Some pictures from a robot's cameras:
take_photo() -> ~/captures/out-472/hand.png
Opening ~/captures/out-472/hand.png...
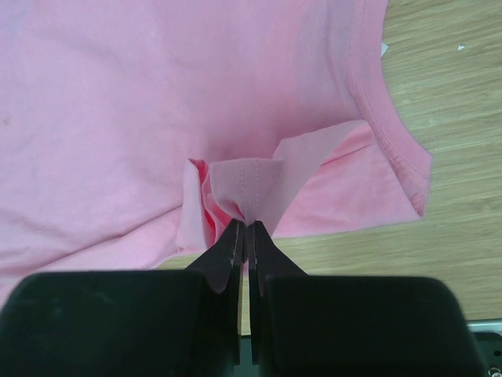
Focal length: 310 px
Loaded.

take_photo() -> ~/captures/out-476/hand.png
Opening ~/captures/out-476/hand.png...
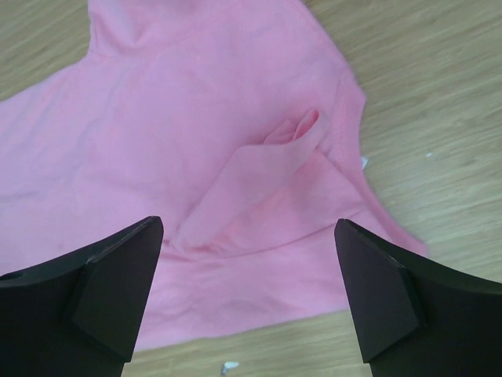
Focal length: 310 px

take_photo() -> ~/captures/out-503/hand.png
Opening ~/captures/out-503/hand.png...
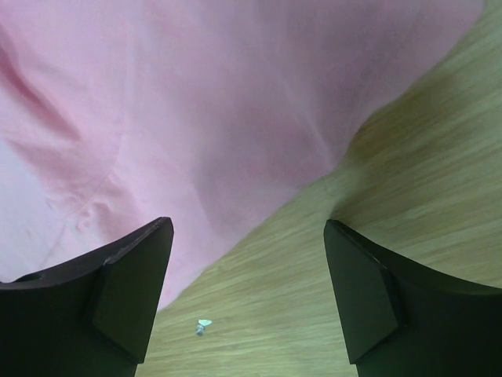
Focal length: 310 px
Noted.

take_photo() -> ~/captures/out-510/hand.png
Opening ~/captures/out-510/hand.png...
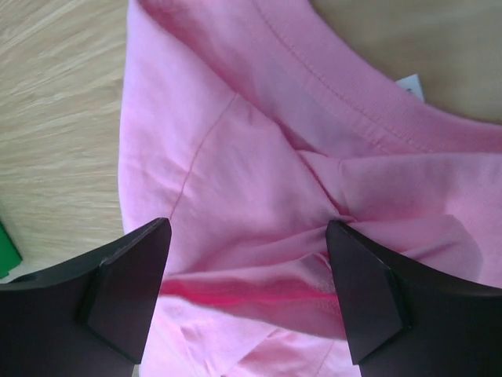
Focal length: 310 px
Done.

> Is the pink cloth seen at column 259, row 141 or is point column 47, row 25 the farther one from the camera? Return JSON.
{"answer": "point column 47, row 25"}
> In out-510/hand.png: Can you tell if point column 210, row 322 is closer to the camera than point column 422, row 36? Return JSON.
{"answer": false}
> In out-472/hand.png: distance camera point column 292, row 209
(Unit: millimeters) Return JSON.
{"answer_mm": 285}
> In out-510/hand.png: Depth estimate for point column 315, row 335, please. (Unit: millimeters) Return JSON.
{"answer_mm": 143}
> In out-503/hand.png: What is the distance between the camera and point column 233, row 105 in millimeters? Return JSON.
{"answer_mm": 141}
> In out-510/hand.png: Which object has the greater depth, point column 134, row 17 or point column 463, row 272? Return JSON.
{"answer": "point column 134, row 17"}
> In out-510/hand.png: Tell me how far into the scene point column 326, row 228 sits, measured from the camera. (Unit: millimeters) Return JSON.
{"answer_mm": 141}
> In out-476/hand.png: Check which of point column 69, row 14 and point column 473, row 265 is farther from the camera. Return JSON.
{"answer": "point column 69, row 14"}
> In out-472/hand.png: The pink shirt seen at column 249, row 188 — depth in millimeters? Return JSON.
{"answer_mm": 151}
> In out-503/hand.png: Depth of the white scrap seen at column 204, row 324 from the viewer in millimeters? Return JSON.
{"answer_mm": 252}
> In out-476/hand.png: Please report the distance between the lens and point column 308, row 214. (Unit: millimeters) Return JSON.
{"answer_mm": 293}
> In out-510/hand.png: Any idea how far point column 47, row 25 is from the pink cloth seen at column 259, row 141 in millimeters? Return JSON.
{"answer_mm": 169}
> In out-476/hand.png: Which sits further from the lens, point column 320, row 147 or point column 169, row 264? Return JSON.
{"answer": "point column 169, row 264"}
